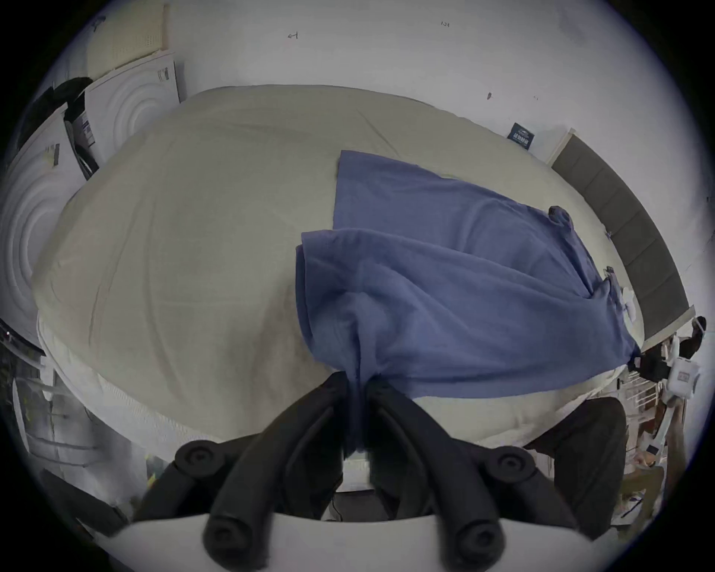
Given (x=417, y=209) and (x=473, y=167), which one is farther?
(x=473, y=167)

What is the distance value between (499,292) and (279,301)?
0.672 feet

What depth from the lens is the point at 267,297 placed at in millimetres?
156

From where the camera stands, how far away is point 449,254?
176 mm

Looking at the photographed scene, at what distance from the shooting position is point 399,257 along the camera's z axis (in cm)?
16.7

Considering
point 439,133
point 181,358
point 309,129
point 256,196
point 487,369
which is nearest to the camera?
point 181,358

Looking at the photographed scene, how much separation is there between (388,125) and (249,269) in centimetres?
42.3

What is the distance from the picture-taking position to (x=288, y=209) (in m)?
0.199

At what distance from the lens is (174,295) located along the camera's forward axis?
0.138m

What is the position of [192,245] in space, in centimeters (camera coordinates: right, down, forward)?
(-16.1, -4.0, 16.2)

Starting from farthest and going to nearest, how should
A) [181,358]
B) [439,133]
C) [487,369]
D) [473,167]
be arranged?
[439,133]
[473,167]
[487,369]
[181,358]

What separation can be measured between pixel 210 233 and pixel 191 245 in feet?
0.076

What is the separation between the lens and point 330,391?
86mm

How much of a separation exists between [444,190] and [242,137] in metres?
0.336

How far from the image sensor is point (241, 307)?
0.485 feet

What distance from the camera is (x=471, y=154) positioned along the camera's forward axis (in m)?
0.388

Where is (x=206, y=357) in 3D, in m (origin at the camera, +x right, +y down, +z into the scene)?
(-0.113, 0.053, 0.126)

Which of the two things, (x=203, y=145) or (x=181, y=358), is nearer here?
(x=181, y=358)

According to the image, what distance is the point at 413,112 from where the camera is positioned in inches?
20.39

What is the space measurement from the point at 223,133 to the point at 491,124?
1.233 m

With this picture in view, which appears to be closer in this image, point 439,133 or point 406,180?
point 406,180

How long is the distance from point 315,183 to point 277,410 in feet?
0.746

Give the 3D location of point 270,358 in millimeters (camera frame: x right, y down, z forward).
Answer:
(-63, 51, 138)
